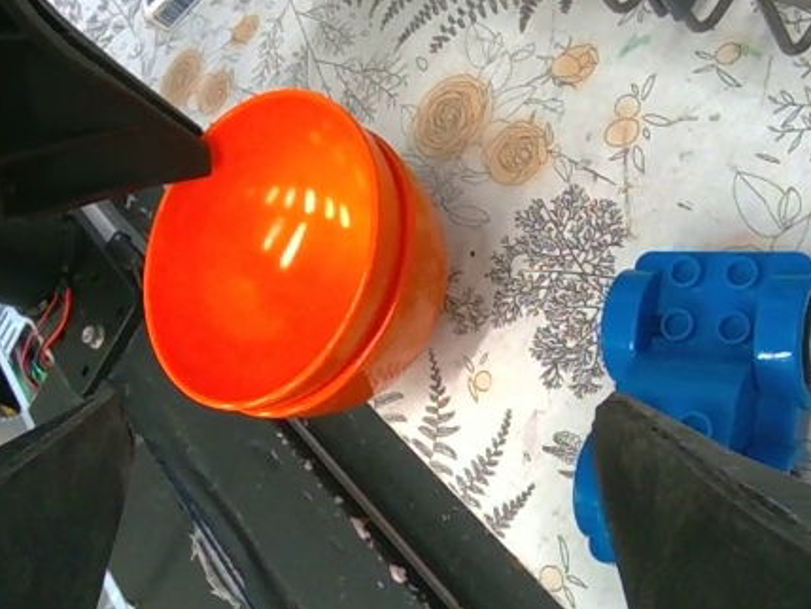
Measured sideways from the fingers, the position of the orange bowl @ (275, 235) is 0.033 metres to the left.
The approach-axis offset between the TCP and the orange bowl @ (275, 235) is 0.142 metres.
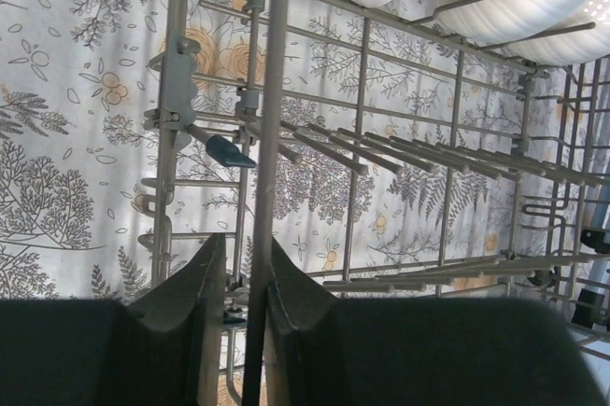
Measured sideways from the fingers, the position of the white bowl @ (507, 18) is 0.160 metres to the right.
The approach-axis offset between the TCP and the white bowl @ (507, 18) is 0.154 metres.
